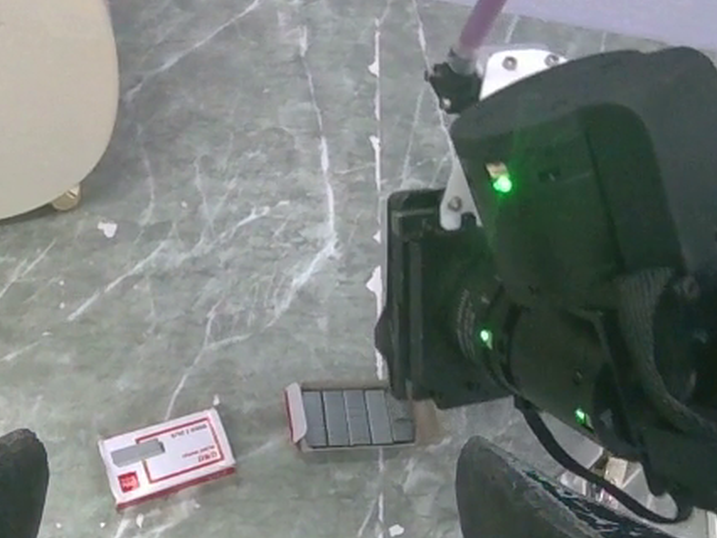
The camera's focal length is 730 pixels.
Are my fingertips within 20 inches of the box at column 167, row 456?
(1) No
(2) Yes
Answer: 2
